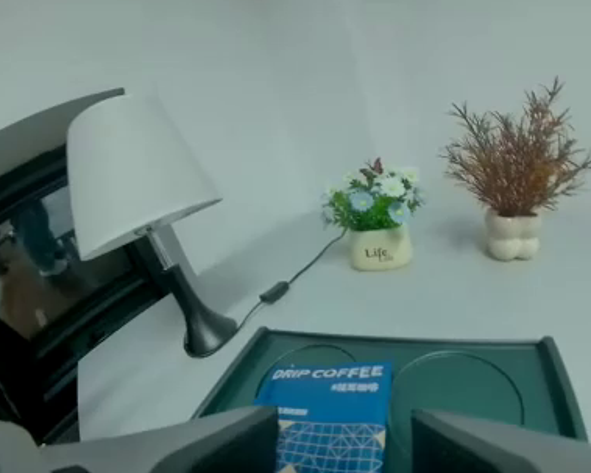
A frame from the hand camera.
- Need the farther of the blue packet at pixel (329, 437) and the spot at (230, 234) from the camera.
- The spot at (230, 234), it's more distant.
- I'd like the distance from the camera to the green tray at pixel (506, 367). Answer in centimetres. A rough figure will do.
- Approximately 9 centimetres.
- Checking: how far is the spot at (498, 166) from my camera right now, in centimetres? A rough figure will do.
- Roughly 28 centimetres from the viewpoint.
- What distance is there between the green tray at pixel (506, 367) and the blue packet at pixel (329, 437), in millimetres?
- About 119 millimetres.
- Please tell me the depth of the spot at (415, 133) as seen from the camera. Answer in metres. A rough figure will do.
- I'd estimate 0.87 metres.
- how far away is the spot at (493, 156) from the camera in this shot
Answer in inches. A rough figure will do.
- It's 11 inches away.
